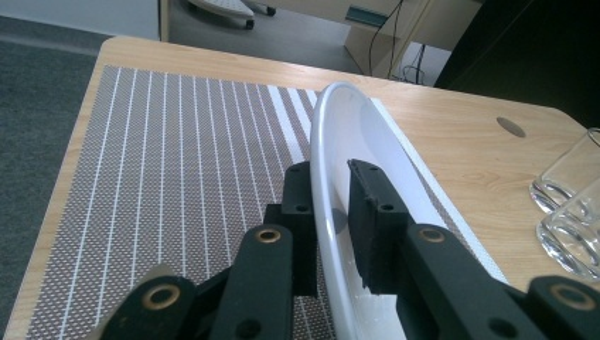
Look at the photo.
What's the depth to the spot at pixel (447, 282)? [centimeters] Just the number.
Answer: 5.5
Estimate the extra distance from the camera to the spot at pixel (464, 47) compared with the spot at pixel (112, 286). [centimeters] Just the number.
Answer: 122.9
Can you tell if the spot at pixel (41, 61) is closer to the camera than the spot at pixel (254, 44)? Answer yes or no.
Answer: Yes
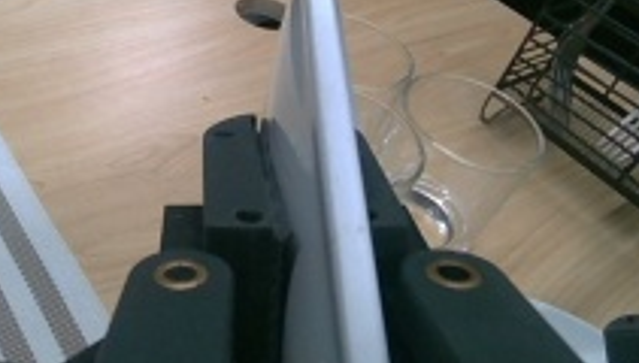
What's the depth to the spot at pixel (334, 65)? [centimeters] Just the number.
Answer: 9.2
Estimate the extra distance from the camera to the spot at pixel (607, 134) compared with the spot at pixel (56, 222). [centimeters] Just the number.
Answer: 14.6
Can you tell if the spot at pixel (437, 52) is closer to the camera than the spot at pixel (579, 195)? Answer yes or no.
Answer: No
